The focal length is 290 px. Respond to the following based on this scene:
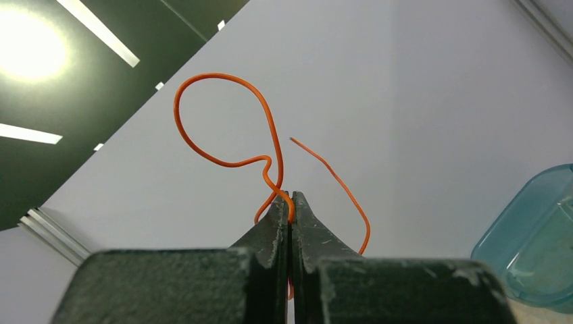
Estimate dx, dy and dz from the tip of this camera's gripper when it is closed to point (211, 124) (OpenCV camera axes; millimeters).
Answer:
(-188, -108, 540)

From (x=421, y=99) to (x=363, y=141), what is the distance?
193 mm

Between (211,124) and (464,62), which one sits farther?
(464,62)

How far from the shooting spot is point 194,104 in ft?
2.25

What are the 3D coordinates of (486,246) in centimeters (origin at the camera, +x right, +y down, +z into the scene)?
(50.6, 22.0, 75.0)

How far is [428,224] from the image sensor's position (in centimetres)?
75.7

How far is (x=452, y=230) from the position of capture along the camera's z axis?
30.11 inches

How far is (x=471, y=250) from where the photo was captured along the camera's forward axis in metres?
0.77

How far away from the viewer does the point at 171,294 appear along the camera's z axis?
0.03 m

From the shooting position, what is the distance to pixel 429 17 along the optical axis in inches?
29.94

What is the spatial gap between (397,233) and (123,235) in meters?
0.66

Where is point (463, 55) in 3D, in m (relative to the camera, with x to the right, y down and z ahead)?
(0.459, -0.284, 0.771)

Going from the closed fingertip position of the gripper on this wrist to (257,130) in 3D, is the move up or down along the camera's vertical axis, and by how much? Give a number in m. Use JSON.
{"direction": "up", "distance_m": 0.095}

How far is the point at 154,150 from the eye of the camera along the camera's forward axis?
2.205ft

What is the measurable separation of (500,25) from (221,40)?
0.74 meters

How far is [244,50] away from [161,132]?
0.28m

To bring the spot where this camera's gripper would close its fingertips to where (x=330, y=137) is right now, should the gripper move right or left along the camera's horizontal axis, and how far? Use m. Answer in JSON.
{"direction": "right", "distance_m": 0.098}

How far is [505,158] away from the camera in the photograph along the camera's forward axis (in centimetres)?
78.5

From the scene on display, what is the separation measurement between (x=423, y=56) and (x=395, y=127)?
20.4 cm

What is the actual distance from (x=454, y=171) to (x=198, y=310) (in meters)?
0.86

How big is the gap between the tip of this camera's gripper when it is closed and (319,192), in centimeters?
58.1

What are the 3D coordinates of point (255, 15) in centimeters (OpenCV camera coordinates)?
(-8.6, -35.6, 70.4)

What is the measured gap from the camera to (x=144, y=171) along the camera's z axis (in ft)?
2.19

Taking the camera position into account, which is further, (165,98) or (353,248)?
(353,248)

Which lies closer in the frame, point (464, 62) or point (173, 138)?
point (173, 138)
